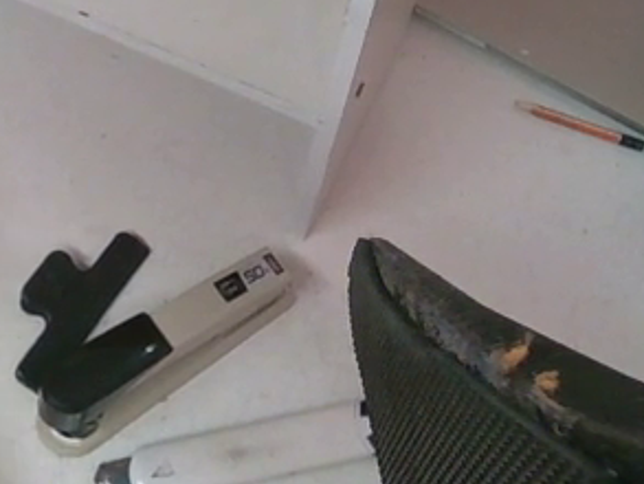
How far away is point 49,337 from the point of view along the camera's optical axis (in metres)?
0.46

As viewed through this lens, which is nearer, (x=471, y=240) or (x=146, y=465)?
(x=146, y=465)

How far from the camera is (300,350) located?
1.584 ft

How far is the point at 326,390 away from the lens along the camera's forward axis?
0.47 meters

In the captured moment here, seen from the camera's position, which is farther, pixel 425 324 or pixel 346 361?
pixel 346 361

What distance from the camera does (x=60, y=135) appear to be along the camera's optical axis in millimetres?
519

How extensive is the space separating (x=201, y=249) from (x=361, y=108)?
12.1cm

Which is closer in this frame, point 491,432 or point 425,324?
point 491,432

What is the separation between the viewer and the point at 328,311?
1.623 feet

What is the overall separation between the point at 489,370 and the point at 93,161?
45.2cm

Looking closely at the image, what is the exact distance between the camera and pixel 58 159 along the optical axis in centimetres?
51.2

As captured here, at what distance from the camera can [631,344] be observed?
51.3 cm

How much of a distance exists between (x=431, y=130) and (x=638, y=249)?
0.14 m

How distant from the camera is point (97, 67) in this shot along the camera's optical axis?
546 mm

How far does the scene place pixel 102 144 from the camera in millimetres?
521

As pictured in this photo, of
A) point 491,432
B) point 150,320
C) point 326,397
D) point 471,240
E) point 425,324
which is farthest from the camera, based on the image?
point 471,240

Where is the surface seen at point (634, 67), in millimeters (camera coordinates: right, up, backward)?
(197, 113, -588)

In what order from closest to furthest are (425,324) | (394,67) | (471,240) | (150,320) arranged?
(425,324), (150,320), (471,240), (394,67)

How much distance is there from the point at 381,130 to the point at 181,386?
204mm

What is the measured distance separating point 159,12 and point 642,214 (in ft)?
1.02

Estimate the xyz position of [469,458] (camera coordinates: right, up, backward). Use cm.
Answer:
(1.5, -2.2, -9.8)

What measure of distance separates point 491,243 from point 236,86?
0.629ft

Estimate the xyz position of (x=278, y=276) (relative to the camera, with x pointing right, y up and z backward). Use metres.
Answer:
(-0.024, -0.017, -0.463)
